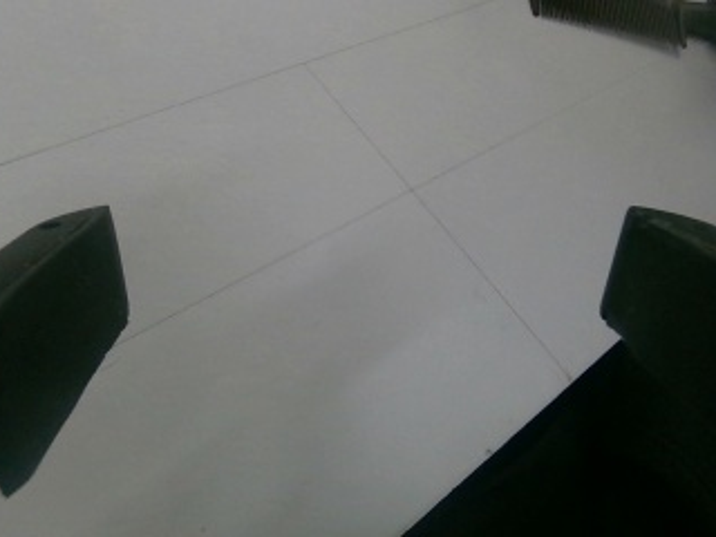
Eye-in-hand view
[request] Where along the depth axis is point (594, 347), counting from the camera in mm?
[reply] roughly 214 mm
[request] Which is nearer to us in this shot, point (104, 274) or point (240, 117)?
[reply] point (104, 274)
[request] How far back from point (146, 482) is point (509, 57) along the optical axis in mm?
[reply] roughly 146 mm
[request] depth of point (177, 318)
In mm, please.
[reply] roughly 176 mm
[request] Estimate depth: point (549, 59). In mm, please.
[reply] roughly 304 mm
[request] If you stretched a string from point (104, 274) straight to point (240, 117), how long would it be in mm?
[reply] roughly 167 mm
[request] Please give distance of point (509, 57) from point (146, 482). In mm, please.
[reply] roughly 290 mm
